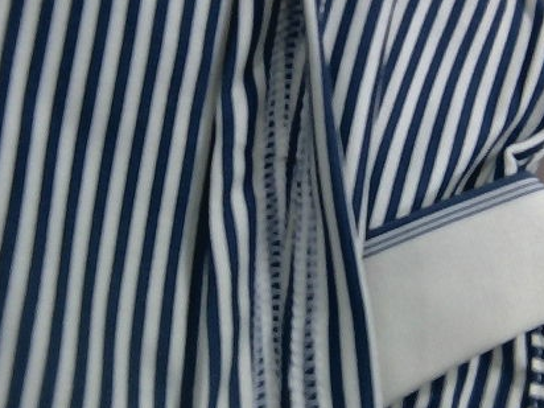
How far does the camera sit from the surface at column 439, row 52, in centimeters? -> Roughly 17.3 centimeters.
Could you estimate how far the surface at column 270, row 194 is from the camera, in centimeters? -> Estimated at 16.1 centimeters.
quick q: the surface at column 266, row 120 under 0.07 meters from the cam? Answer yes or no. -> No
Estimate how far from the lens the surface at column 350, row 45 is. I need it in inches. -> Roughly 6.5 inches from the viewpoint.
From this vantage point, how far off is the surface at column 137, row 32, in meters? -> 0.156 meters or so.
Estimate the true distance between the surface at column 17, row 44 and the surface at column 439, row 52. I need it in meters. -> Looks like 0.111 meters.
